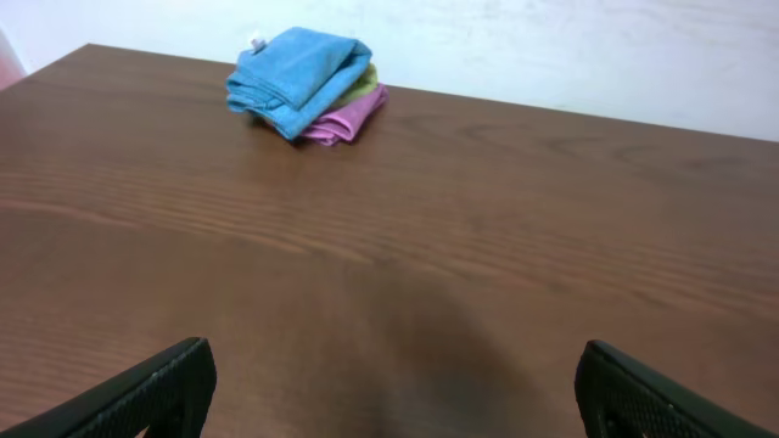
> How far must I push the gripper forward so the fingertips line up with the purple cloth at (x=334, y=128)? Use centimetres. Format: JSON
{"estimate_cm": 39.9}
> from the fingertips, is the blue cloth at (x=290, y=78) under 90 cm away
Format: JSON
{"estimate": true}
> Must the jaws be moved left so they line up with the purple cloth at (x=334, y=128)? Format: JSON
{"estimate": true}
